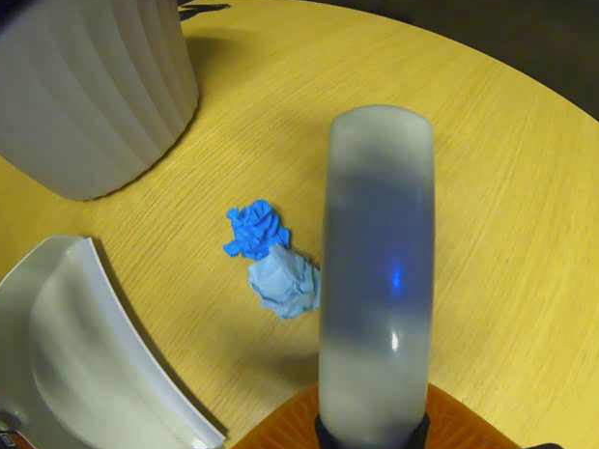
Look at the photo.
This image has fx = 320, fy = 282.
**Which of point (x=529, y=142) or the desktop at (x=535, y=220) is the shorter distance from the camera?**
The desktop at (x=535, y=220)

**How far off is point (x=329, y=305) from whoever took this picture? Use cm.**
9.3 centimeters

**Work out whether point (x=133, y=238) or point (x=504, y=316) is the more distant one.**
Point (x=133, y=238)

